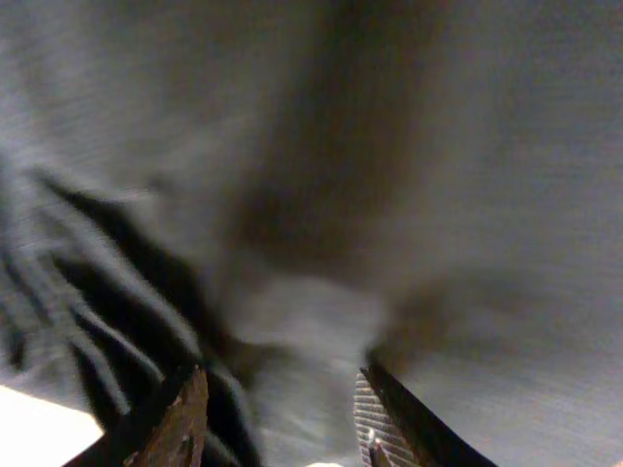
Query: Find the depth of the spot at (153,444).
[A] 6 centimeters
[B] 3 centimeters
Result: A
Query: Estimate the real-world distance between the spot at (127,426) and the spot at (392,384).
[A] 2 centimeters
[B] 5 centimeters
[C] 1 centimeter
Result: B
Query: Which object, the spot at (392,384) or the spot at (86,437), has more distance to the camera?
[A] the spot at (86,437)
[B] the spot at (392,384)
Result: A
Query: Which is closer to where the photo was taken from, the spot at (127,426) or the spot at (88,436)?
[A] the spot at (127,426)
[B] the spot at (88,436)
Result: A
